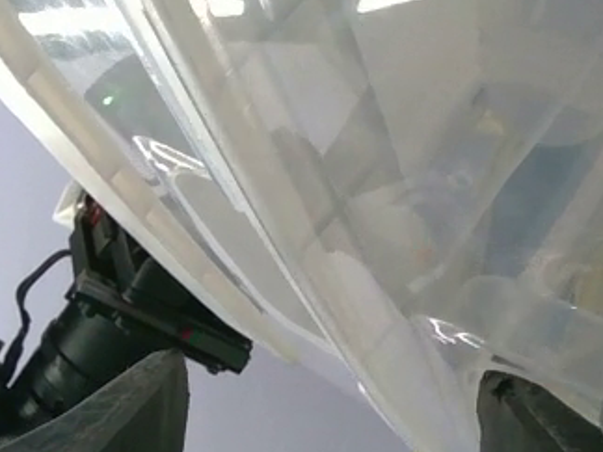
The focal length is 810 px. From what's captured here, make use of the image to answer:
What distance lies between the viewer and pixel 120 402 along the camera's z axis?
0.377 feet

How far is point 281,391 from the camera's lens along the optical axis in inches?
40.52

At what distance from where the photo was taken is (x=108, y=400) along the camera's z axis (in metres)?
0.116

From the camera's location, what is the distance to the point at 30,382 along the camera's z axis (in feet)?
1.168

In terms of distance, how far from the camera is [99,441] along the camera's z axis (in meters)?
0.097

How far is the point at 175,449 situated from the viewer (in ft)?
0.450

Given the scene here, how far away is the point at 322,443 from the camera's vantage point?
102.1cm

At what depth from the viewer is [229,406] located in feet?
3.376

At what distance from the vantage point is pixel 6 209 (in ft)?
3.454
